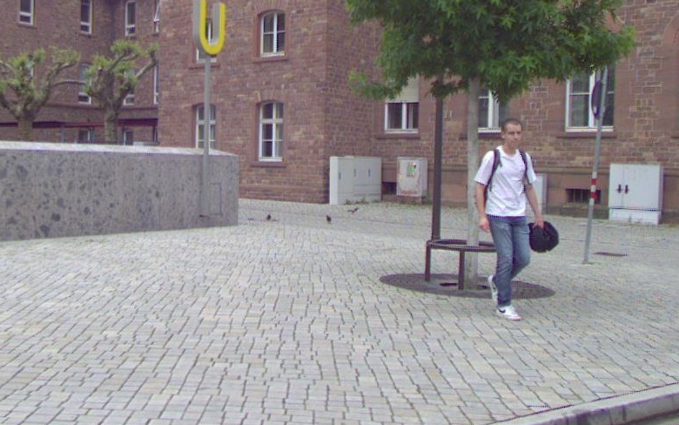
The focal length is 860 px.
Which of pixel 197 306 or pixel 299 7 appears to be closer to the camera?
pixel 197 306

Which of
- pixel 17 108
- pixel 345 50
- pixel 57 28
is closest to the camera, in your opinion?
pixel 345 50

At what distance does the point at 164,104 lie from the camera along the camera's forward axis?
2893 centimetres

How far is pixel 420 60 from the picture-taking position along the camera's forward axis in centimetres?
1042

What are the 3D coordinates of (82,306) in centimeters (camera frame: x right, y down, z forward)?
(-252, 89, 823)

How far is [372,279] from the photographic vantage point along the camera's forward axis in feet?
34.6

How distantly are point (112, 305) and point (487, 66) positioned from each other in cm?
486

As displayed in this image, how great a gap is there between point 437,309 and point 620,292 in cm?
285

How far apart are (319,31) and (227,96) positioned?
3913 millimetres

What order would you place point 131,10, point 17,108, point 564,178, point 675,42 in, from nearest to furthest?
point 675,42 < point 564,178 < point 17,108 < point 131,10

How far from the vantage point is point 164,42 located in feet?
94.6

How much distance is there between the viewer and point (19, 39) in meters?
47.7

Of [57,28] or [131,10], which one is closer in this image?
[57,28]

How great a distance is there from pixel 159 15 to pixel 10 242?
56.8 ft

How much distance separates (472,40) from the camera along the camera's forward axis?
9.88 metres

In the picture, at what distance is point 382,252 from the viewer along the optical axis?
45.4 feet

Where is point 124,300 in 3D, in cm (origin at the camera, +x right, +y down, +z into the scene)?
(-218, 87, 859)

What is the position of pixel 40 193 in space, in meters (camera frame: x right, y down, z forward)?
(-4.94, -0.29, 13.72)

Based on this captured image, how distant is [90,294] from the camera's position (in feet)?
29.0

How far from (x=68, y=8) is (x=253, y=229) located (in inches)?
1529

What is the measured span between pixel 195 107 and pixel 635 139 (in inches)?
517

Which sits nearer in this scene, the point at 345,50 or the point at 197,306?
the point at 197,306

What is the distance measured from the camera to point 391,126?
27.8 m
